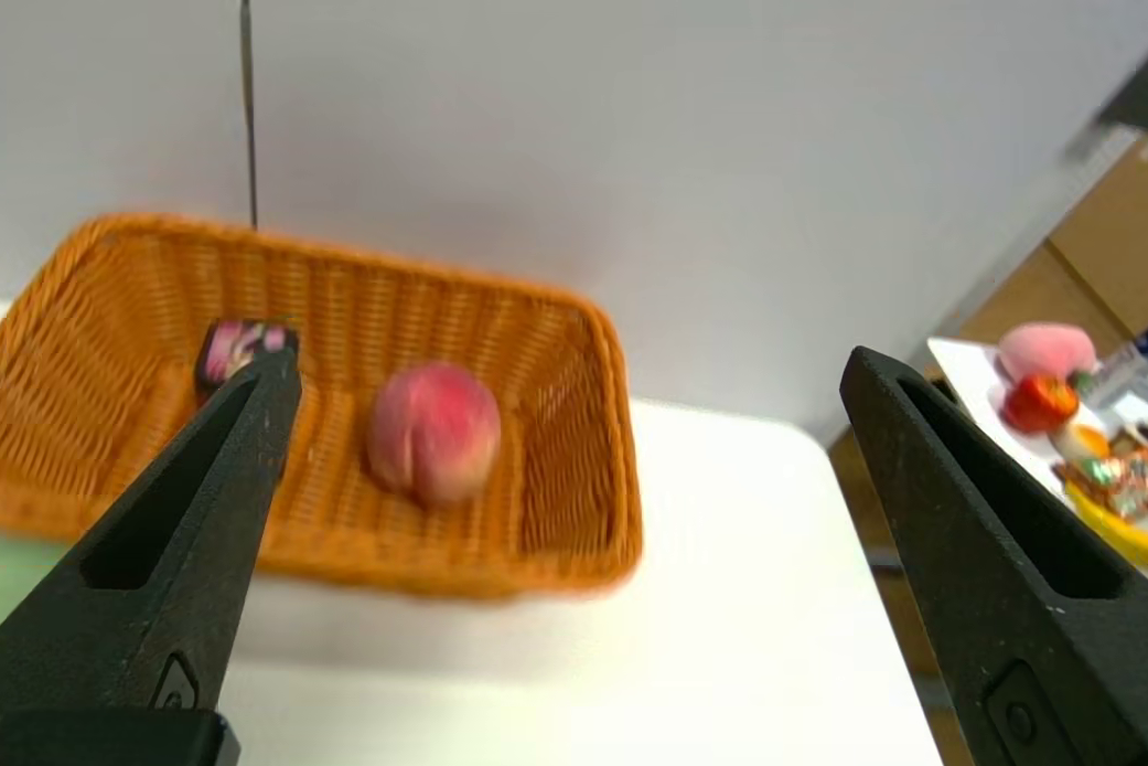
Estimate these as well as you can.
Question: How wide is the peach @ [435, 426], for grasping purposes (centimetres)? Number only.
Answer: 6.4

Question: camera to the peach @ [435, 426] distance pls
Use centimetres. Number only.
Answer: 34.5

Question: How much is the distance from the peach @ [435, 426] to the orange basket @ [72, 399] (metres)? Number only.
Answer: 0.178

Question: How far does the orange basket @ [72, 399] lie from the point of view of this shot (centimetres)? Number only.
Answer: 34.8

